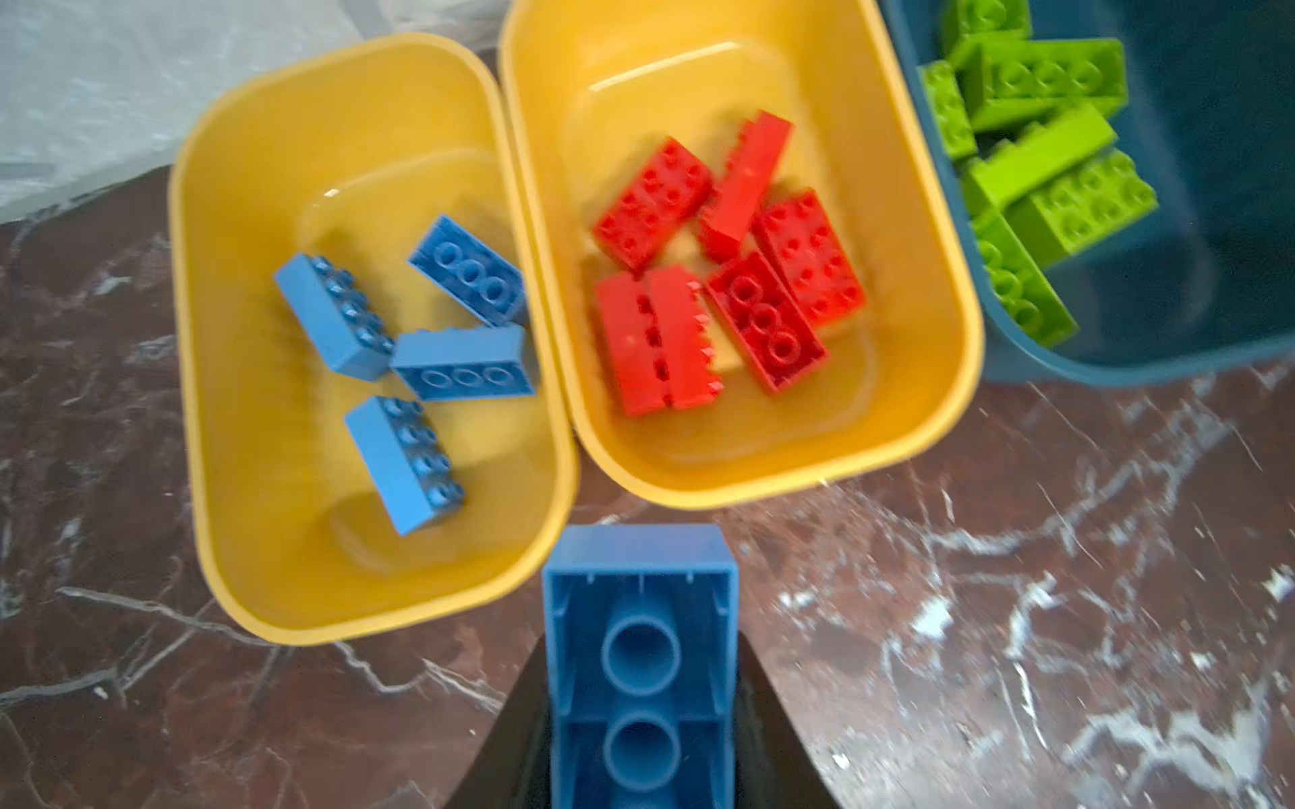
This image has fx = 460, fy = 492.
Distance, the red lego at (793, 231) to the blue lego at (330, 307)?
A: 12.2cm
B: 24.1cm

B: 24.1cm

What's the minimum gripper opening that fits around the red lego at (793, 231)?
A: 12.7cm
B: 25.0cm
C: 3.3cm
D: 6.4cm

C: 3.3cm

Longest visible extent of the red lego at (793, 231)?
A: 6.1cm
B: 11.8cm

A: 6.1cm

The blue brick at (407, 462): how long?
A: 6.5cm
B: 3.2cm

A: 6.5cm

What's the z-distance of the blue brick at (407, 462) from the camera?
A: 7.9cm
B: 13.2cm
C: 4.7cm
D: 22.0cm

D: 22.0cm

